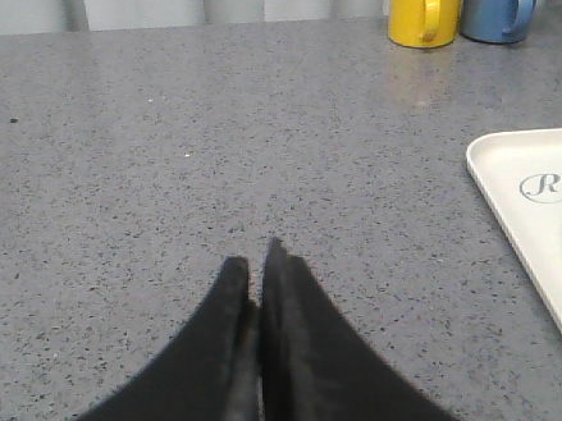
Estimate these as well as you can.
Out of the point at column 131, row 142 and the point at column 346, row 338, closest to the camera is the point at column 346, row 338.
The estimated distance from the point at column 487, row 328 to the point at column 438, row 364 is 3.6 cm.
As the crow flies, the point at column 131, row 142 to the point at column 3, row 27 is 31.2 cm.
Out of the point at column 3, row 27 and the point at column 487, row 328, the one further from the camera is the point at column 3, row 27.
From the point at column 296, row 405 to the point at column 346, row 338 it is 1.4 cm.
